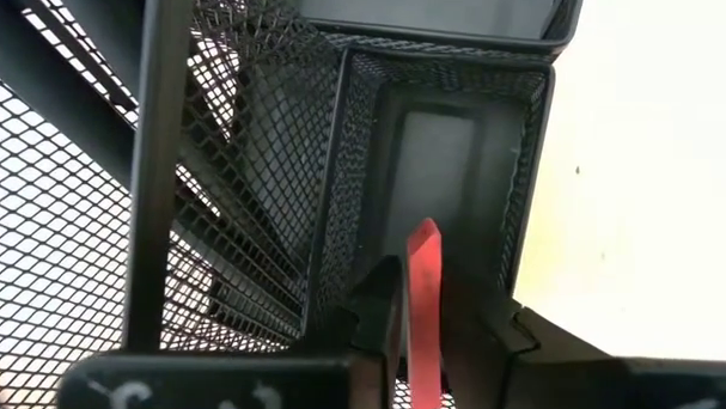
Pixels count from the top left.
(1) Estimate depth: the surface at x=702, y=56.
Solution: Close to 11.1 cm.
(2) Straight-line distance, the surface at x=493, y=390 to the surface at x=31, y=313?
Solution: About 21.9 cm apart.
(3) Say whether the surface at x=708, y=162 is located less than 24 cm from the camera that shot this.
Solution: Yes
